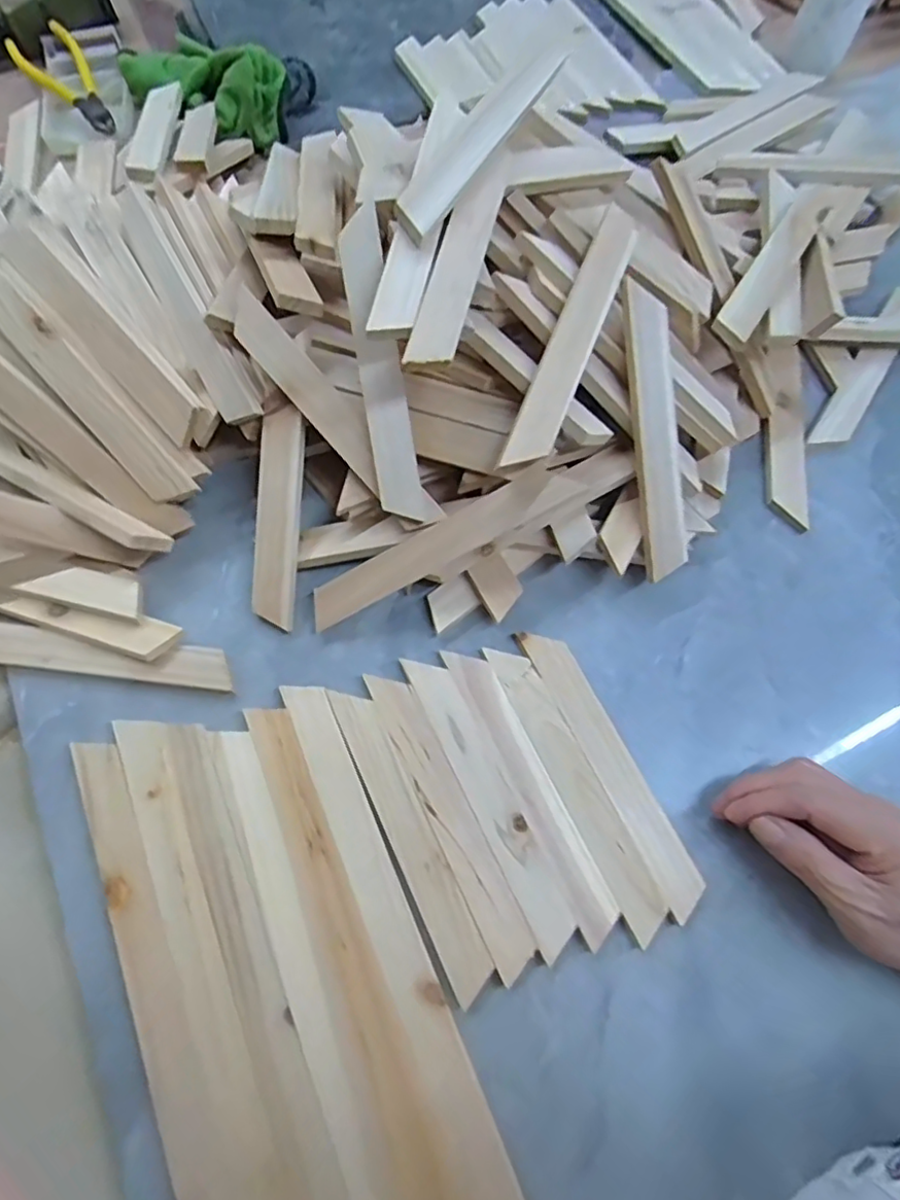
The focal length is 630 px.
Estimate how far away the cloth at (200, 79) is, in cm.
57.4
